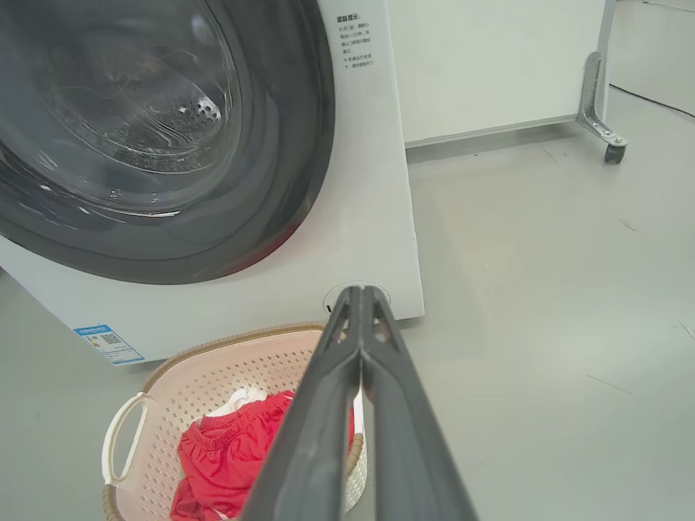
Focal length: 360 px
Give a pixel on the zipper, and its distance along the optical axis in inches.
I can't see the zipper here.
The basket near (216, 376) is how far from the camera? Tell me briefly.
Close to 21 in.
